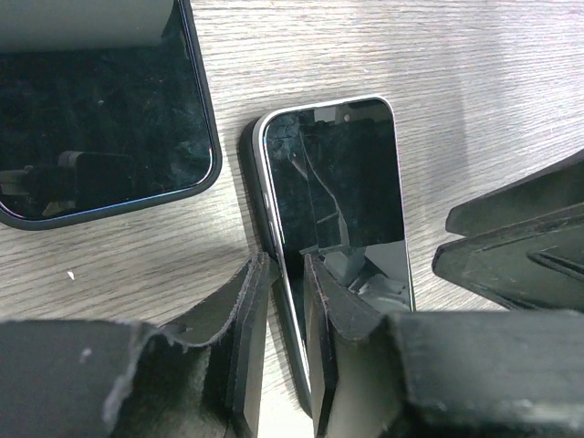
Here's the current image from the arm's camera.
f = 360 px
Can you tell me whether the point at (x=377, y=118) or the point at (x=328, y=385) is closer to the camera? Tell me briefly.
Looks like the point at (x=328, y=385).

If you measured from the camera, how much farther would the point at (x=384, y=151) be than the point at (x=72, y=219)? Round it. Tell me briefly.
Roughly 5 cm.

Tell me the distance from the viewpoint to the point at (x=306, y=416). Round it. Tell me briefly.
Estimated at 18 cm.

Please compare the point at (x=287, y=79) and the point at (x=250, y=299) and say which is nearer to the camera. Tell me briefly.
Going with the point at (x=250, y=299).

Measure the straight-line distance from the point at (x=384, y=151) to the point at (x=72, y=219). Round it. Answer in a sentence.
The distance is about 13 cm.

